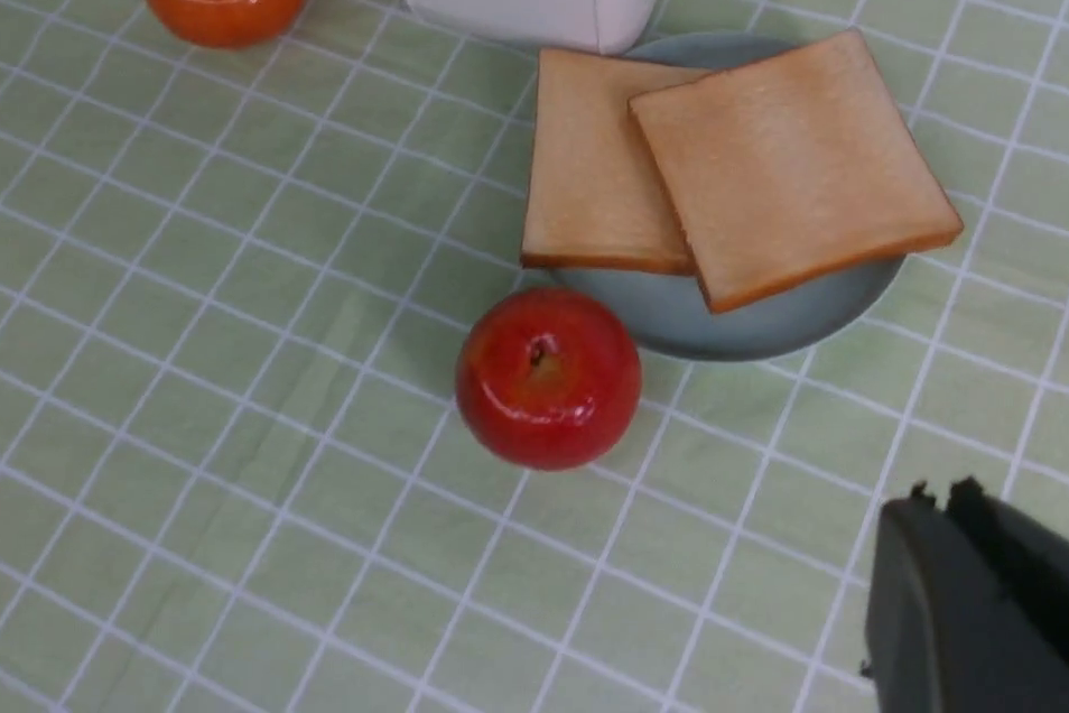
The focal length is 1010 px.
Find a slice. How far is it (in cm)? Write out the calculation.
Position in the image: (802, 187)
Opposite edges: (671, 208), (909, 133)
Apparent size = √((909 - 671)² + (208 - 133)²) = 250 px
True size ≈ 11.4 cm
Distance = focal length · true size / apparent size = 1010 · 11.4 / 250 = 46.1 cm
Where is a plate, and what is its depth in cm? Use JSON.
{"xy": [792, 318], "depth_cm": 47.5}
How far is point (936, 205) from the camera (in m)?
0.453
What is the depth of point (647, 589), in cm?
44.1
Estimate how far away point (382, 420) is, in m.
0.491
